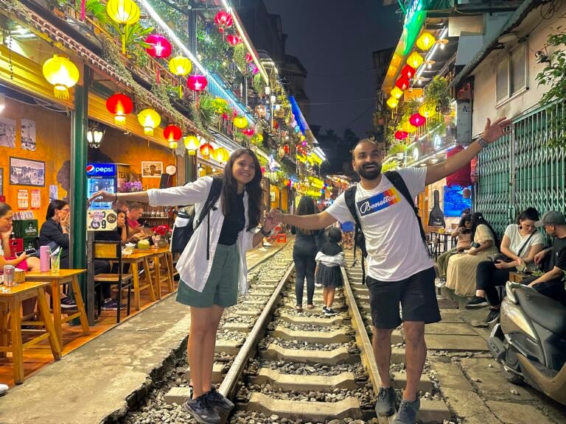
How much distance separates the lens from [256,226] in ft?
13.3

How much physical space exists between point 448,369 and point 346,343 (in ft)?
4.75

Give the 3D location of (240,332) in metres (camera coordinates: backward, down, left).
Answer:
(-6.79, 1.84, 0.65)

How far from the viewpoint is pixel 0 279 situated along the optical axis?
5.13 m

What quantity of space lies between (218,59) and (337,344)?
16.4 metres

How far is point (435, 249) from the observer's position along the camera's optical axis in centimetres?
1325

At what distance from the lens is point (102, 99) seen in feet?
31.7

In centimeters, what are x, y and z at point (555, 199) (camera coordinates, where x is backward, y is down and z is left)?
(-726, -21, -444)

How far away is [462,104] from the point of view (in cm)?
1264

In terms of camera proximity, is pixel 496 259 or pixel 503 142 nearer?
pixel 496 259

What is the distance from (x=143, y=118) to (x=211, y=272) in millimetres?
7009

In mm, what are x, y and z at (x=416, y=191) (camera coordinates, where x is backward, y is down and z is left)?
(-3895, -177, -1169)

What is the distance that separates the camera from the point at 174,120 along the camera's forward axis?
39.6 feet

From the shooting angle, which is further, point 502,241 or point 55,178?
point 55,178

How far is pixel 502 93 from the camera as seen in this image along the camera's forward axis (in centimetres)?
1012

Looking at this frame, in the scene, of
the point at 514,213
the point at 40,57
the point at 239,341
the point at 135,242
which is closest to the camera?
the point at 239,341

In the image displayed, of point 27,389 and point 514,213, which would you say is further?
point 514,213

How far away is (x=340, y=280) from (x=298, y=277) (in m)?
0.81

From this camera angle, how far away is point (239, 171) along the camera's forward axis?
3.81 metres

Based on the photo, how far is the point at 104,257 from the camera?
7508 mm

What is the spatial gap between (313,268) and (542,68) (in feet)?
18.2

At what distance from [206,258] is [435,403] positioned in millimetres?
2509

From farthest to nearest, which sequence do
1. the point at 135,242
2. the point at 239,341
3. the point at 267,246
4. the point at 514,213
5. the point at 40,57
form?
the point at 267,246, the point at 135,242, the point at 514,213, the point at 40,57, the point at 239,341
